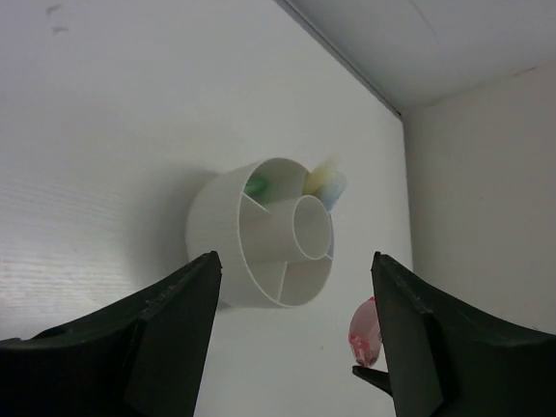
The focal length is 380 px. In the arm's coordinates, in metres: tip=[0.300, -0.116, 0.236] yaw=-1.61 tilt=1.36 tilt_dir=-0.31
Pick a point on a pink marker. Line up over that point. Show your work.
Pink marker: pixel (364, 330)
Going straight down, the gripper lands at: (61, 308)
Offset right in the image ≈ 0.062 m
Offset up in the image ≈ -0.024 m
Image right, in the arm's axes = (cos(yaw), sin(yaw)) = (cos(-1.61), sin(-1.61)) = (-0.039, -0.999)
Image up, in the arm's axes = (-sin(yaw), cos(yaw)) = (0.999, -0.039)
Move = offset right × image right + offset up × image up = 0.062 × (-0.039, -0.999) + (-0.024) × (0.999, -0.039) = (-0.026, -0.061) m
Goal = tip + move = (0.300, -0.116) + (-0.026, -0.061) = (0.274, -0.177) m
Length of the move = √((-0.026)² + (-0.061)²) = 0.066 m
Lined up before the move (within 0.02 m)? 0.066 ≥ 0.02, so no
